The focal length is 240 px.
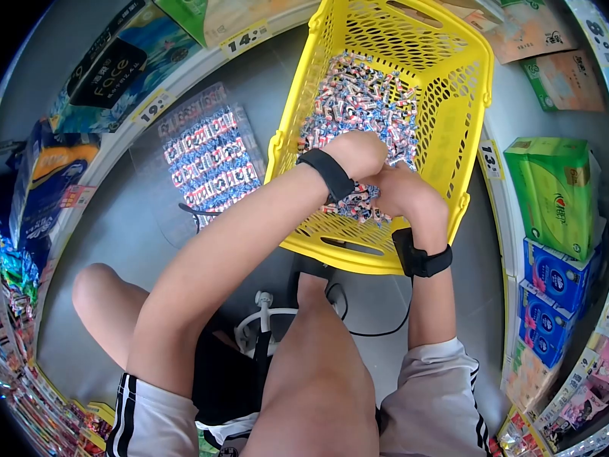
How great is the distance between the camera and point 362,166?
0.775ft

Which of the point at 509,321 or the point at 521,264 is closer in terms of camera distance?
the point at 521,264

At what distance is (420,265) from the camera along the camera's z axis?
0.262 m

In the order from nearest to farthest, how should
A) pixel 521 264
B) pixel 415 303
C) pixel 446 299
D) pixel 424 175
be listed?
pixel 446 299
pixel 415 303
pixel 424 175
pixel 521 264

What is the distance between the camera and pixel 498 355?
757mm

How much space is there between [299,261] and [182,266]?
389 mm

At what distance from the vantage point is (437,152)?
0.383 meters

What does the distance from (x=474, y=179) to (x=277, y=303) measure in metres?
0.688

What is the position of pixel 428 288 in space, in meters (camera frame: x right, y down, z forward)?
(0.158, 0.076, 0.263)

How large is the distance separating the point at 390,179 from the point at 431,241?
10.1cm

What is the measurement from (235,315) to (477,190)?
825 mm

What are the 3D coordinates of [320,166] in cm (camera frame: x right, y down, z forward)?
(1.5, -6.0, 22.2)

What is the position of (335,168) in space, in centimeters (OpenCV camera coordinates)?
(3.0, -5.9, 22.3)

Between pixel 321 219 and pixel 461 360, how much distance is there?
336 millimetres

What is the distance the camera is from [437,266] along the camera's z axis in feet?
0.816

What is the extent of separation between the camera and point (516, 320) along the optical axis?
1.715 feet

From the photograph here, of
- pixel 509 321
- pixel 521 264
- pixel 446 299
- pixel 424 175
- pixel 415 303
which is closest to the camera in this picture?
pixel 446 299

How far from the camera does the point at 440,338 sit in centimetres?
26.3

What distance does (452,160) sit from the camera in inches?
13.14

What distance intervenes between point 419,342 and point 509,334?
725 millimetres

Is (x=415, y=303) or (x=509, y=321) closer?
(x=415, y=303)

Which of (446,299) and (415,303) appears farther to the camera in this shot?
(415,303)

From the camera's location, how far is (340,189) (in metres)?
0.220
